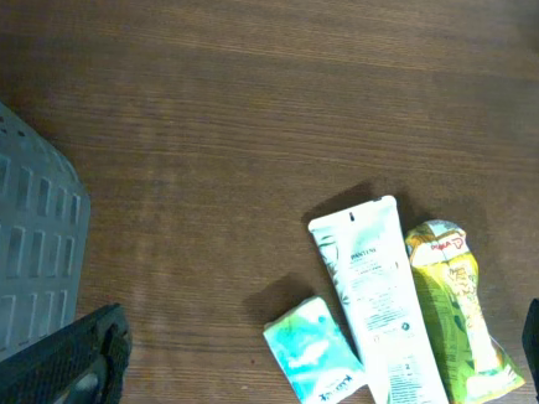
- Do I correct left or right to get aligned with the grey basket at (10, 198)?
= left
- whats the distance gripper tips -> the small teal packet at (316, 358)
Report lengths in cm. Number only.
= 23.3
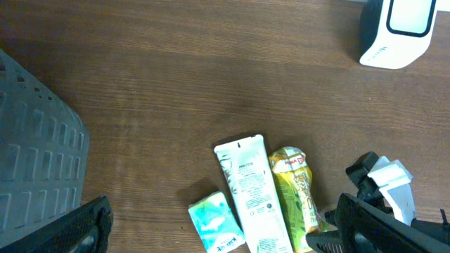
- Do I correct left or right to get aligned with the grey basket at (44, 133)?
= left
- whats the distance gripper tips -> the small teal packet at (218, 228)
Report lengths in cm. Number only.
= 23.2
